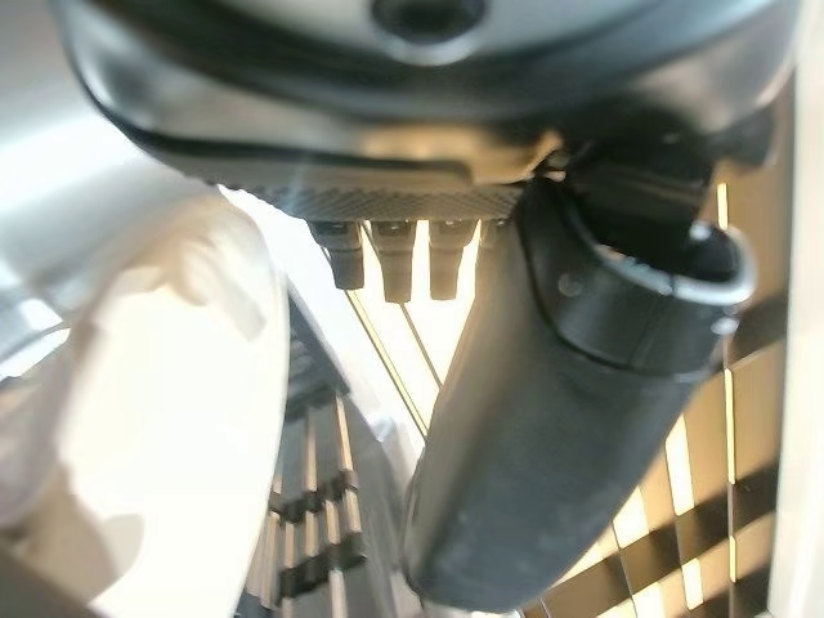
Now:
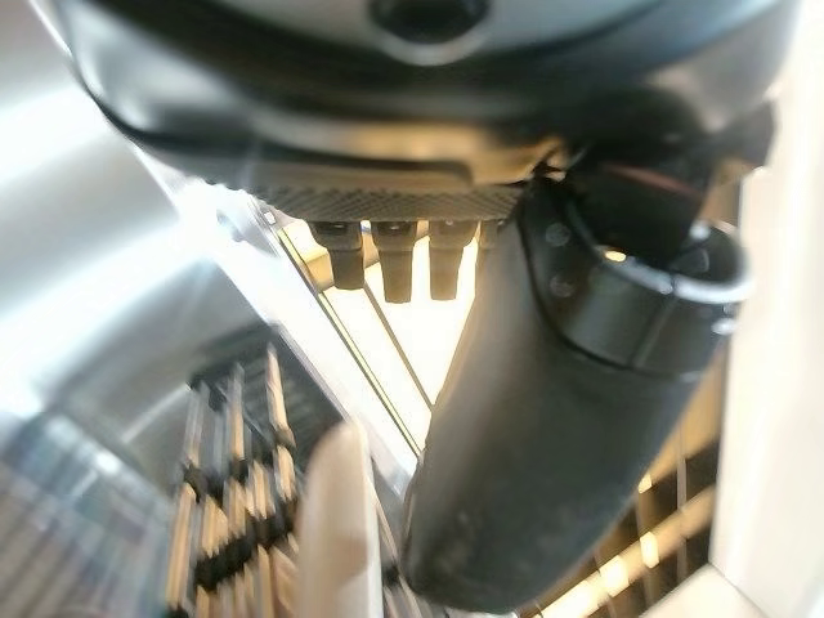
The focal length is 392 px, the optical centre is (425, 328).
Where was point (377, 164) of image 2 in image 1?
on the gripper
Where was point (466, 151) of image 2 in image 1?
on the gripper
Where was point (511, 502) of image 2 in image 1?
on the gripper
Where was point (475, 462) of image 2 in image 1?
on the gripper
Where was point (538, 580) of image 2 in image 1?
on the gripper
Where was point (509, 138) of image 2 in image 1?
on the gripper
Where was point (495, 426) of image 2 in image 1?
on the gripper
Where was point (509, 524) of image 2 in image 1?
on the gripper
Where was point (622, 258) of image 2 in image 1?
on the gripper
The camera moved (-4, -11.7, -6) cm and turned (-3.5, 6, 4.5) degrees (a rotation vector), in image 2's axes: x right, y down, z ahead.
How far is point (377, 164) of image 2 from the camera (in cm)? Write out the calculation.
Same point in image 1: it moves with the camera, so can't triangulate
Estimated depth ≈ 5.6 cm
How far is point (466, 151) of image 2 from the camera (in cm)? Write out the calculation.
Same point in image 1: it moves with the camera, so can't triangulate
Estimated depth ≈ 5.2 cm
